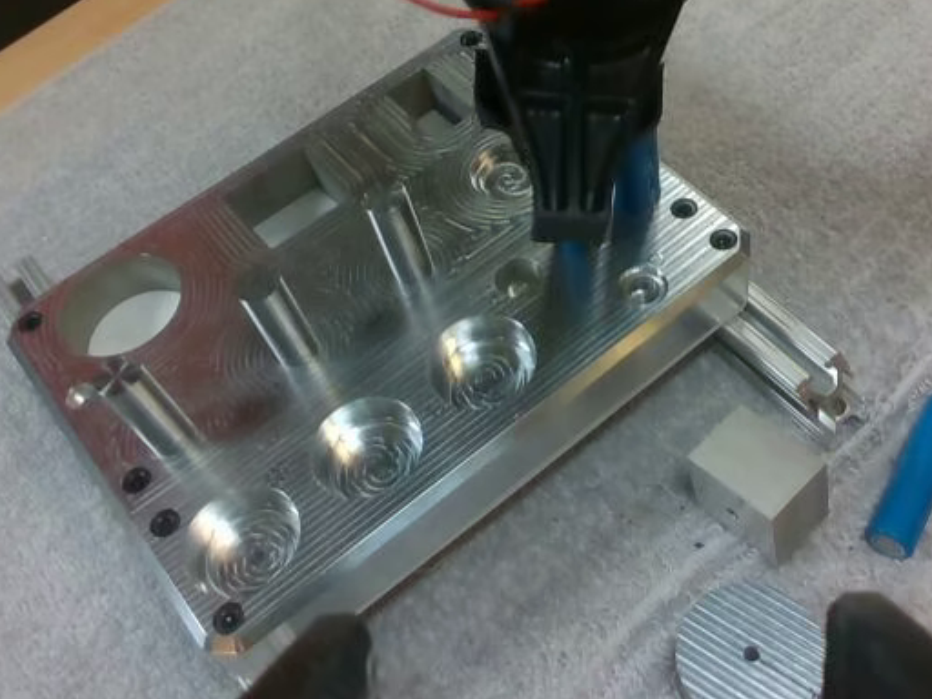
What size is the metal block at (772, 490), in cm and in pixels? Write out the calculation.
True span ≈ 5.2 cm
Endpoints: (704, 439), (816, 523)
Span in the image = √((816 - 704)² + (523 - 439)²) = 140 px
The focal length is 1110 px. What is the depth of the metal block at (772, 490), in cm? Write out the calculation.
Depth = focal length × true span / span in the image = 1110 × 5.2 / 140 = 41.2 cm
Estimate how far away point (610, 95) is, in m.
0.307
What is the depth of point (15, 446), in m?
0.483
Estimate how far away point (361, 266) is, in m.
0.439
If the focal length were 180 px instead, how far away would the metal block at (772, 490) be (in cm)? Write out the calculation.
Depth = focal length × true span / span in the image = 180 × 5.2 / 140 = 6.7 cm
